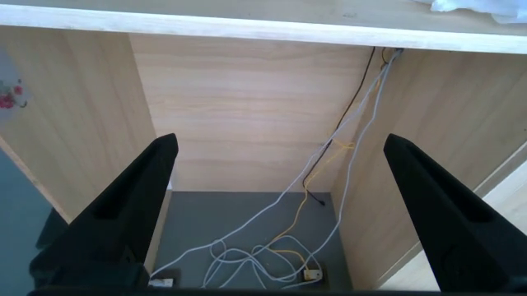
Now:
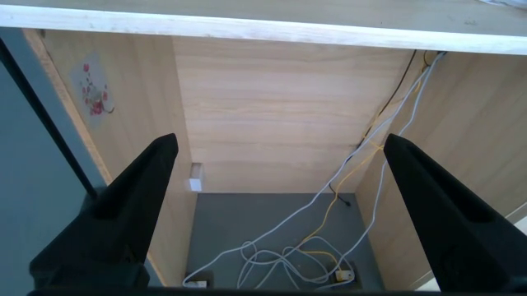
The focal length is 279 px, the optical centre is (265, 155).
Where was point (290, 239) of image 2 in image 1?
[260, 238]
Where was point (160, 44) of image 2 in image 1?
[109, 41]
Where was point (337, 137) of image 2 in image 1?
[305, 136]
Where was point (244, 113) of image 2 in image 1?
[208, 111]
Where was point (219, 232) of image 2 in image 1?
[190, 229]
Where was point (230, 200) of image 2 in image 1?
[204, 198]
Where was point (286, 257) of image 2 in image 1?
[255, 256]
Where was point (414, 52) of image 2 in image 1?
[373, 49]
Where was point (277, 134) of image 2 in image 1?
[244, 132]
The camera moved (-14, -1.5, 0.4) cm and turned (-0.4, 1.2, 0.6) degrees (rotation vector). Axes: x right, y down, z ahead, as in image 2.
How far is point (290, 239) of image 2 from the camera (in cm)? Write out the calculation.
In image 1: (260, 238)
Lens distortion: small
With the camera's turn undone = (260, 238) rotated by (0.4, -1.2, -0.6) degrees = (255, 236)
Parallax in x = 255 − 290 = -35 px
Pixels from centre = 255 − 265 = -10 px
Depth = (focal length × move right − pixels from centre × move ahead) ÷ parallax = (279 × (-14) − (-10) × 0.4) ÷ (-35) = (-3906 − (-4)) ÷ (-35) = -3902 ÷ (-35) = 111.5 cm
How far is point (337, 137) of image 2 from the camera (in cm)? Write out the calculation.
In image 1: (305, 136)
Lens distortion: small
With the camera's turn undone = (305, 136) rotated by (0.4, -1.2, -0.6) degrees = (299, 134)
Parallax in x = 299 − 337 = -38 px
Pixels from centre = 299 − 265 = 34 px
Depth = (focal length × move right − pixels from centre × move ahead) ÷ parallax = (279 × (-14) − 34 × 0.4) ÷ (-38) = (-3906 − 13.6) ÷ (-38) = -3919.6 ÷ (-38) = 103.1 cm
